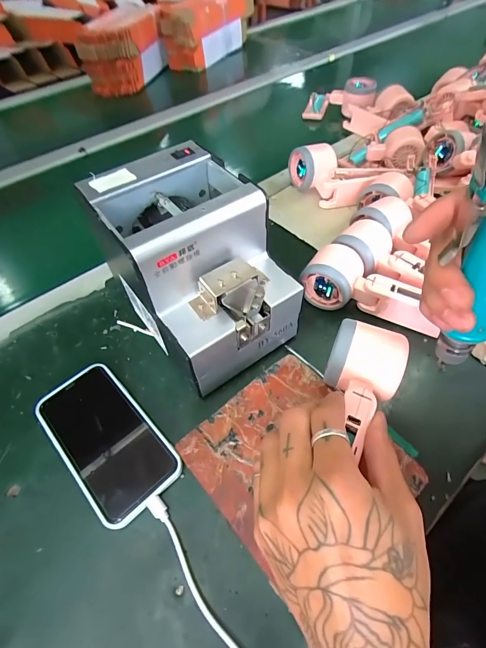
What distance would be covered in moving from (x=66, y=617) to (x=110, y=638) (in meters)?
0.04

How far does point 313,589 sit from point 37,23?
1.24 m

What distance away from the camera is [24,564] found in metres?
0.26

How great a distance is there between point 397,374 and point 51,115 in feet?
3.17

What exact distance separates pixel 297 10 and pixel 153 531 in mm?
1453

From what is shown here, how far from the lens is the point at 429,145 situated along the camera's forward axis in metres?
0.49

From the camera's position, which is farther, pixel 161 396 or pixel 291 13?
pixel 291 13

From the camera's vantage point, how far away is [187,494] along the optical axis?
0.932 ft

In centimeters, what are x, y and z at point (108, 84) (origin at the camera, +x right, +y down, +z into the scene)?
(-29.5, -52.4, 76.4)

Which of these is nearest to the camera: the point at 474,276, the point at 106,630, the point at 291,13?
the point at 474,276

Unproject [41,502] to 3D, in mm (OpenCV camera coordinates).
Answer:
(-166, 147, 284)

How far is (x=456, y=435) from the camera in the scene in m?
0.30

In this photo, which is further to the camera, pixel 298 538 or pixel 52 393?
pixel 52 393

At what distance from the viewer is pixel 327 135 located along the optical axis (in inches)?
28.18

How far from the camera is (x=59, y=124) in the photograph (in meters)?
0.83

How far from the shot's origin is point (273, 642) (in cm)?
22.8

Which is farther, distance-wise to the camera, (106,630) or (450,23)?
(450,23)

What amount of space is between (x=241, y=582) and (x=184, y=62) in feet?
3.36

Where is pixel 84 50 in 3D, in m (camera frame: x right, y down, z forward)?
(-0.324, -0.562, 0.718)

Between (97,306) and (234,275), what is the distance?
0.20 metres

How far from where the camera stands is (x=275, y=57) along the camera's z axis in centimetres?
105.6

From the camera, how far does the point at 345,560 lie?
162 mm

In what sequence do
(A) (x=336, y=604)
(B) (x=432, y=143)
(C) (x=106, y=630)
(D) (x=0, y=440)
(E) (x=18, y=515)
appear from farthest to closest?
(B) (x=432, y=143) → (D) (x=0, y=440) → (E) (x=18, y=515) → (C) (x=106, y=630) → (A) (x=336, y=604)
